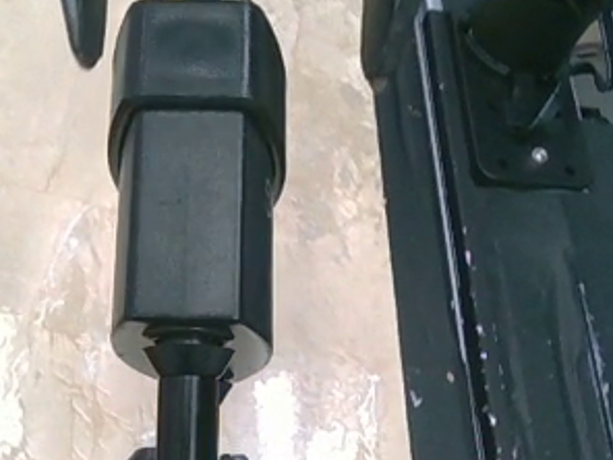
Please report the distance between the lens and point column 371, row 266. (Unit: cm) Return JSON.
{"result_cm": 42.0}

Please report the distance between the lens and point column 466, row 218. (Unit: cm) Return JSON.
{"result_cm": 44.7}

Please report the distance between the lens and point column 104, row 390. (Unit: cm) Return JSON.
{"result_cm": 34.8}

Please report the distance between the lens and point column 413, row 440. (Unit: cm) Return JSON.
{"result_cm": 38.0}

